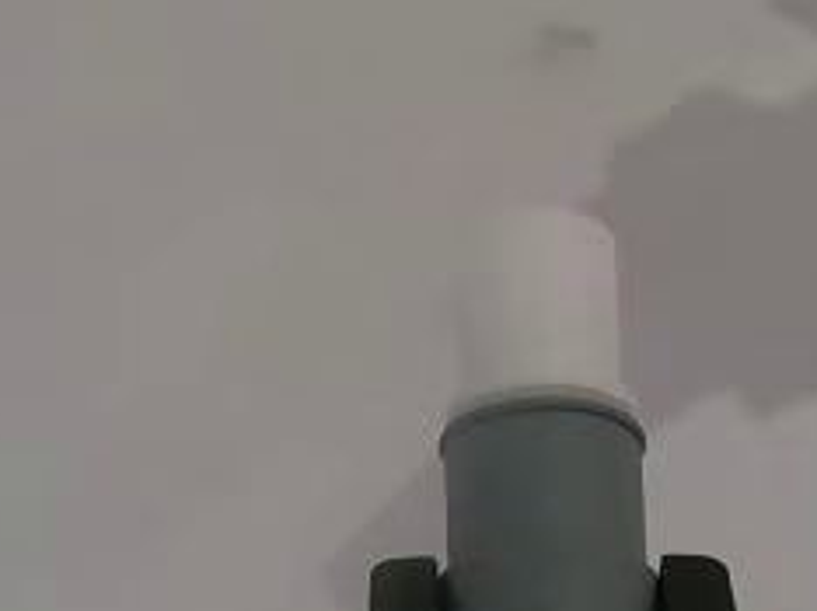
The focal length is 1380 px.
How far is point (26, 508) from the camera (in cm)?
33.7
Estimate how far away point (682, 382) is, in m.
0.32
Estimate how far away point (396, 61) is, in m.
0.40
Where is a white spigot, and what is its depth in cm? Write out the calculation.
Position in the image: (535, 312)
Edge pixels: (467, 311), (617, 308)
Size in pixels = √((617 − 467)² + (311 − 308)²) = 150 px
True size ≈ 2.0 cm
Depth = focal length × true size / size in pixels = 1380 × 2.0 / 150 = 18.4 cm
